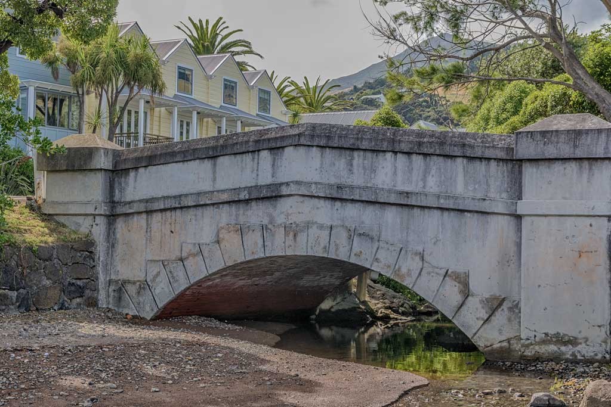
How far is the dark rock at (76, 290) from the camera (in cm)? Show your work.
Opposite edges: (64, 289), (85, 289)
True size ~ 31.2 cm
Size in the image = 85 - 64 = 21 px
Focal length ~ 700 px
Distance from the camera = focal length * true size / size in the image = 700 * 31.2 / 21 = 1040.0 cm
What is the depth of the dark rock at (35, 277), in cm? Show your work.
Opposite edges: (24, 279), (45, 279)
True size ~ 29.5 cm
Size in the image = 45 - 24 = 21 px
Distance from the camera = focal length * true size / size in the image = 700 * 29.5 / 21 = 983.3 cm
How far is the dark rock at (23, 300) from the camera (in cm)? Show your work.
Opposite edges: (23, 289), (25, 311)
True size ~ 30.9 cm
Size in the image = sqrt((25 - 23)**2 + (311 - 289)**2) = 22 px
Distance from the camera = focal length * true size / size in the image = 700 * 30.9 / 22 = 983.2 cm
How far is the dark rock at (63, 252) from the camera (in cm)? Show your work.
Opposite edges: (64, 243), (64, 264)
True size ~ 31.6 cm
Size in the image = 264 - 243 = 21 px
Distance from the camera = focal length * true size / size in the image = 700 * 31.6 / 21 = 1053.3 cm
